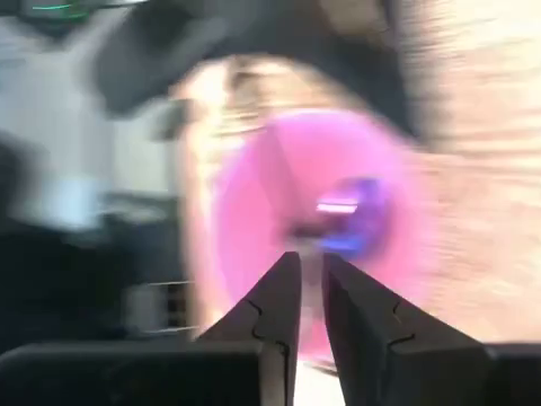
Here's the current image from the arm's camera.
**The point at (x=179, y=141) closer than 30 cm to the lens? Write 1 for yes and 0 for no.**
0

